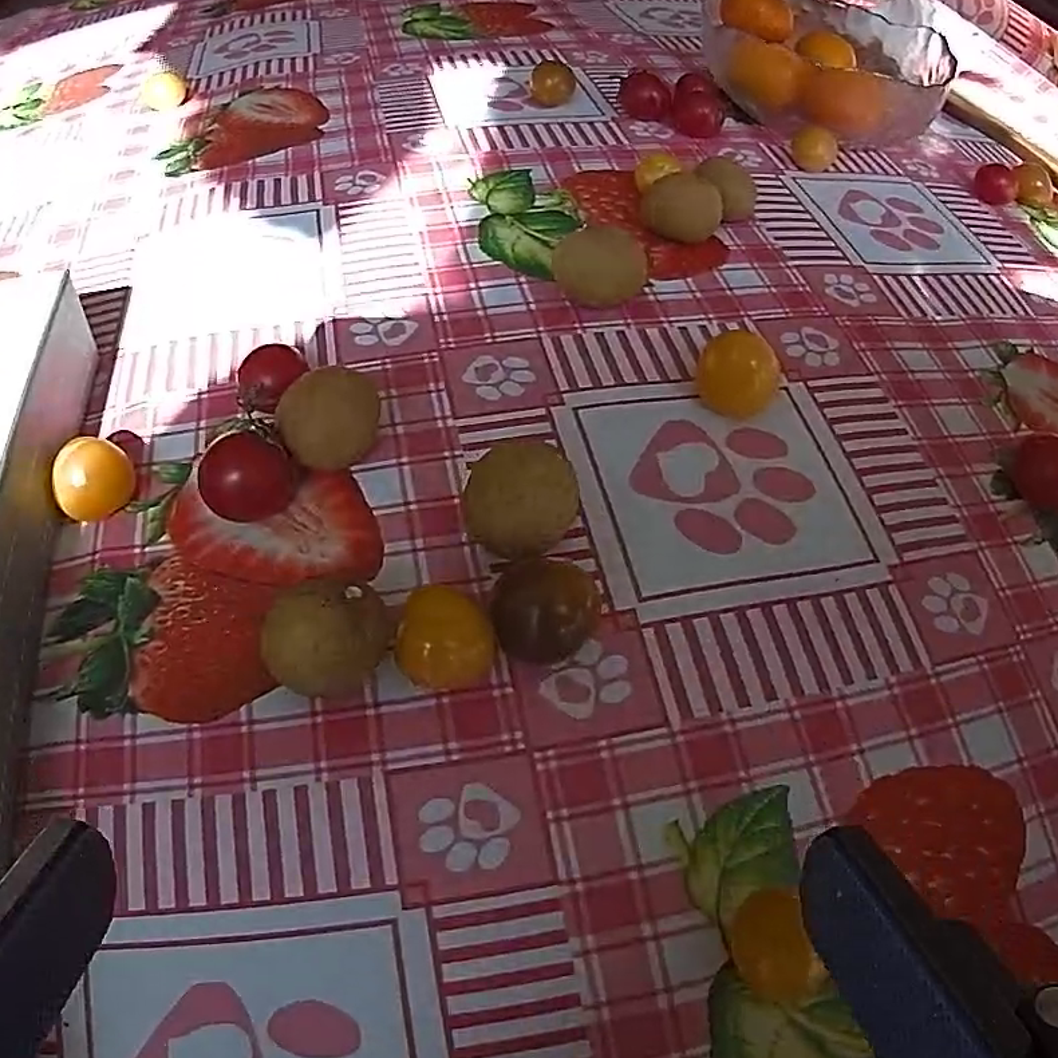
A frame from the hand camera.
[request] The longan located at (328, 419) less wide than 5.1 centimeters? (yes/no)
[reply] Yes
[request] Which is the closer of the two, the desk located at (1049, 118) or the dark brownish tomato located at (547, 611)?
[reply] The dark brownish tomato, I think.
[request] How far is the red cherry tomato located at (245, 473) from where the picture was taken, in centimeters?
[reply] I'd estimate 18.6 centimeters.
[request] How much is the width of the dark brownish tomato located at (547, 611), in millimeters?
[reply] Probably around 22 millimeters.
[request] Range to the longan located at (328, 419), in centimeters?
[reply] Around 19.0 centimeters.
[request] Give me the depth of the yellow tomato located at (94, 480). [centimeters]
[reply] Maybe 18.8 centimeters.
